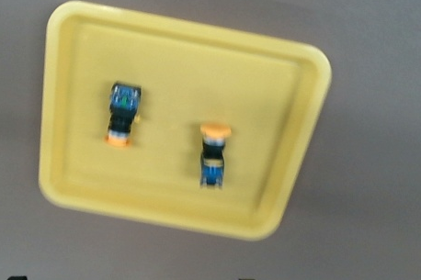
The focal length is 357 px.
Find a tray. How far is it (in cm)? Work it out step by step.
Location: (58, 102)
Endpoints: (42, 98), (307, 147)
Size in pixels = √((307 - 42)² + (147 - 98)²) = 269 px
Physical size ≈ 33.7 cm
Depth = focal length · physical size / size in pixels = 357 · 33.7 / 269 = 44.7 cm
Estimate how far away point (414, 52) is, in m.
0.418
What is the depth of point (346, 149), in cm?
46.7
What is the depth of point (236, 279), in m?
0.554
